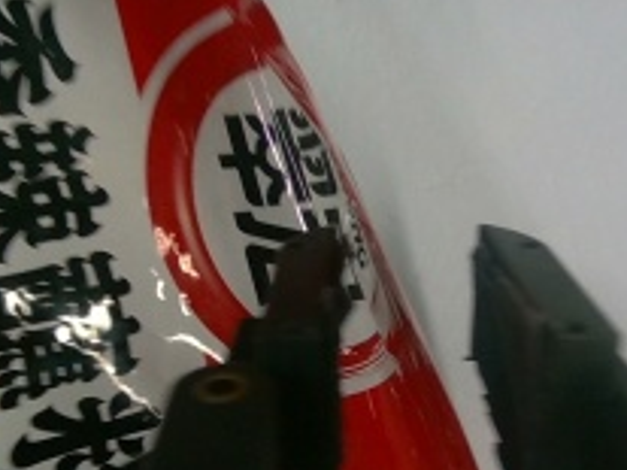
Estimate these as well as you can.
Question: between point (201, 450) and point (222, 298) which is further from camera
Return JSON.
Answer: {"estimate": "point (222, 298)"}

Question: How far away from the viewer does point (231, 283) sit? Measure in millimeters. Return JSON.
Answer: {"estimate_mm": 129}

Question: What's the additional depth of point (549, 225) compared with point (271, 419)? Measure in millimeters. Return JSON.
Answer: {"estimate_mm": 75}

